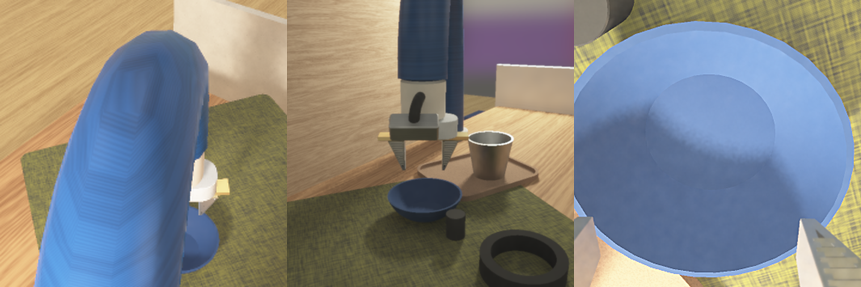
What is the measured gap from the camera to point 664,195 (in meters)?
0.181

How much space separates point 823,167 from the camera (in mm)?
154

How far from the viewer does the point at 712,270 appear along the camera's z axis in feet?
0.559

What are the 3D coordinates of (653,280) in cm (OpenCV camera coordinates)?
(-3.8, 8.1, 21.9)

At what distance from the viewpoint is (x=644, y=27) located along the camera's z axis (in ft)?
0.496

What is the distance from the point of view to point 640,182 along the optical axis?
0.175m

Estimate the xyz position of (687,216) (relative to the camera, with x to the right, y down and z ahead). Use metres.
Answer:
(-0.015, 0.036, 0.182)

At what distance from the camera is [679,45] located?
0.440ft

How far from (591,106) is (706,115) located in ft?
0.163

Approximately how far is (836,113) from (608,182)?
0.103 meters

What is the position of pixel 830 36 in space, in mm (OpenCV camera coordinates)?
(49, -46, 150)

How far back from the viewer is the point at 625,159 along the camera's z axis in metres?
0.169

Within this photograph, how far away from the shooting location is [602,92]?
5.56 inches

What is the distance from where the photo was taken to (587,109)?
141 millimetres
